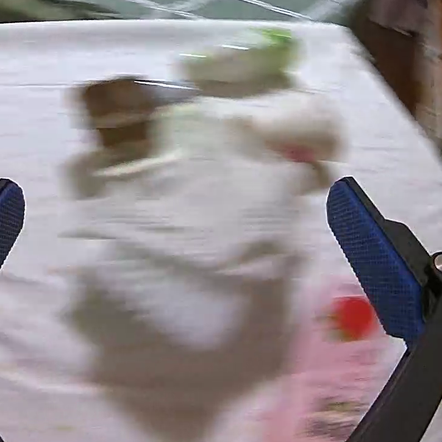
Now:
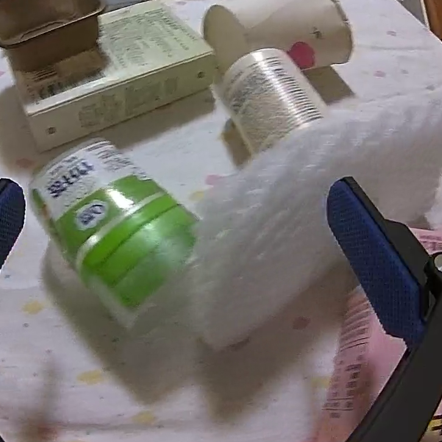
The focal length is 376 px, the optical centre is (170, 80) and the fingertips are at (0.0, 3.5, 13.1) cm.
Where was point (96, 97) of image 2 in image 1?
[146, 170]
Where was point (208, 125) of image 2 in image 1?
[223, 196]
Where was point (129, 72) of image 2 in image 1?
[171, 156]
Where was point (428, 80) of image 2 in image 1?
[406, 176]
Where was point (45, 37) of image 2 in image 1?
[114, 128]
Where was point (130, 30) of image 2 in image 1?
[177, 125]
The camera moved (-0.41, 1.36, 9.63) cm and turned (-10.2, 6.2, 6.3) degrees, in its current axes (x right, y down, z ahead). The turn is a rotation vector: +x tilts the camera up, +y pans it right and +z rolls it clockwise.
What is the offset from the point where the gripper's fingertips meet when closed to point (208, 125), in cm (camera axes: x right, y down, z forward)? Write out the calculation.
Match in image 1: (223, 196)
Lens distortion: too large to triangulate
Depth by eye ≈ 22.3 cm
Right of the camera = (x − centre x) × depth / focal length = (208 − 170) × 22.3 / 376 = 2.3 cm
Down from the camera = (y − centre y) × depth / focal length = (125 − 80) × 22.3 / 376 = 2.7 cm
Offset = (right, down, depth) − fingertips = (2.3, 2.7, 22.3) − (0.0, 3.5, 13.1) = (2.3, -0.8, 9.2) cm
Between the fingers? no
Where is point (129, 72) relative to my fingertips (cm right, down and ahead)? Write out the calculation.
Match in image 1: (171, 156)
Lens distortion: too large to triangulate
Depth by eye ≈ 21.1 cm
Right of the camera = (x − centre x) × depth / focal length = (129 − 170) × 21.1 / 376 = -2.3 cm
Down from the camera = (y − centre y) × depth / focal length = (72 − 80) × 21.1 / 376 = -0.4 cm
Offset = (right, down, depth) − fingertips = (-2.3, -0.4, 21.1) − (0.0, 3.5, 13.1) = (-2.3, -3.9, 8.0) cm
Between the fingers? no
